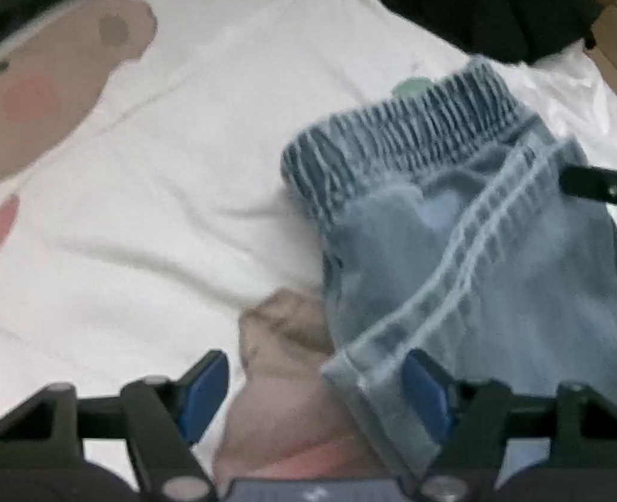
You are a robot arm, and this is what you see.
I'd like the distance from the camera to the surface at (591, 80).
40.1 centimetres or so.

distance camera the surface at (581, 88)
I'd say 38.9 centimetres.

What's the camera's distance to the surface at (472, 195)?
Roughly 21.6 centimetres.

